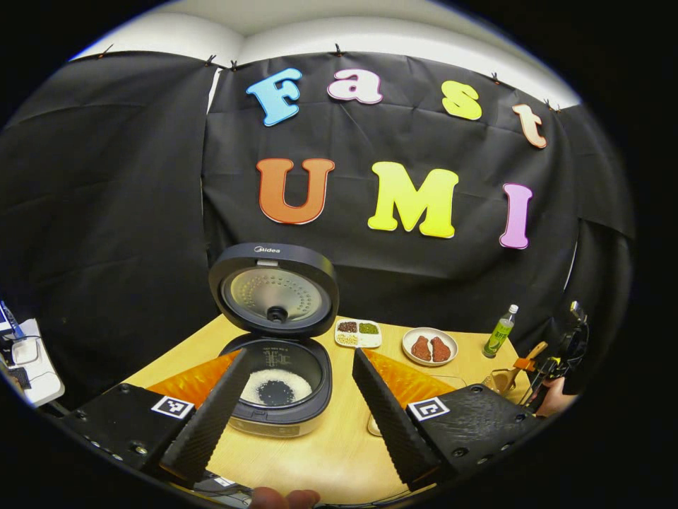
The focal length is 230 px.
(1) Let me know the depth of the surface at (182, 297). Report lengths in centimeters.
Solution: 80.1
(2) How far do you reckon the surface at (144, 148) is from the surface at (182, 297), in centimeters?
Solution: 73.9
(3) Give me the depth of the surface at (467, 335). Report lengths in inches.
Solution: 26.9
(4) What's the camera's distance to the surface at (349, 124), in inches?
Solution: 29.1
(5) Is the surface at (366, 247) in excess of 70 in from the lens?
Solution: No.
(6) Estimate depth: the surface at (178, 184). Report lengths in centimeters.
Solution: 69.8
